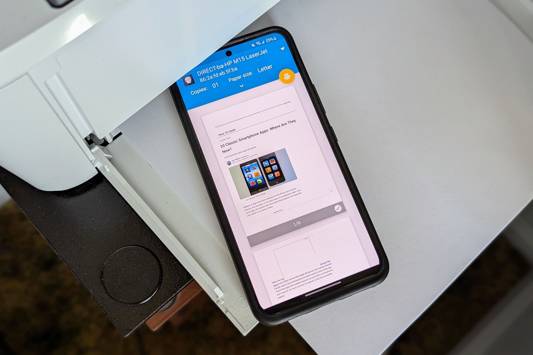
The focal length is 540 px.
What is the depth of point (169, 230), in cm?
29.8
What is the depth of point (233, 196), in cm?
29.9
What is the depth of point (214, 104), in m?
0.308
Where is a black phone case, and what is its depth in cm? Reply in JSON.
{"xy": [225, 223], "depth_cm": 29.6}
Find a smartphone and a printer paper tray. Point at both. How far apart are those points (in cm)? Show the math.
Smartphone: at (315, 176), depth ~ 30.5 cm
Printer paper tray: at (177, 228), depth ~ 30.2 cm
Difference across the image ~ 8.3 cm
Depth difference = 30.5 - 30.2 = 0.3 cm
Straight-line distance = sqrt(difference across the image**2 + depth difference**2) = sqrt(8.3**2 + 0.3**2) = 8.3 cm
